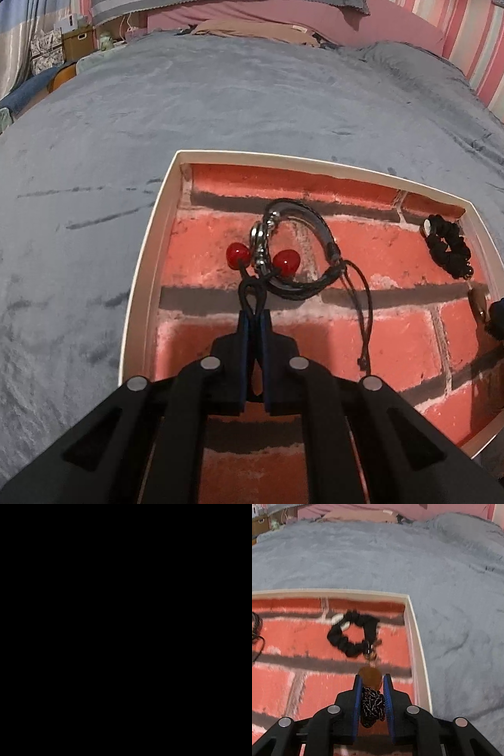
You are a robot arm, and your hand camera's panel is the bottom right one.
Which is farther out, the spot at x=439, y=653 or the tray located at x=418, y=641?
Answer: the spot at x=439, y=653
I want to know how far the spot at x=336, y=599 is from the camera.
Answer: roughly 22.3 centimeters
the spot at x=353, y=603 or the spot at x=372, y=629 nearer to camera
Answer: the spot at x=372, y=629
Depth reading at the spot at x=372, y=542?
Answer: roughly 53.8 centimeters
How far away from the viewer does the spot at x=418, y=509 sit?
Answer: roughly 117.5 centimeters
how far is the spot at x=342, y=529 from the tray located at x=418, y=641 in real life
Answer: roughly 83.8 centimeters
